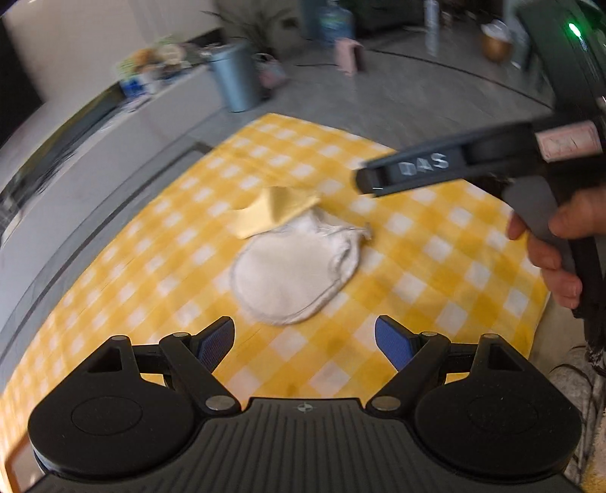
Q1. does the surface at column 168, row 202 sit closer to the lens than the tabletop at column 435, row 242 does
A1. No

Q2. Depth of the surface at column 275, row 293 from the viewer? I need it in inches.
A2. 11 inches

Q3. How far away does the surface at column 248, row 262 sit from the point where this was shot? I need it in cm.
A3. 31 centimetres

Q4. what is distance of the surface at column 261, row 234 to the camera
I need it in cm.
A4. 34 centimetres

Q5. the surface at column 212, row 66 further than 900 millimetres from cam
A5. Yes

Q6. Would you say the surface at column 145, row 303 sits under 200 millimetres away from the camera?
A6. No

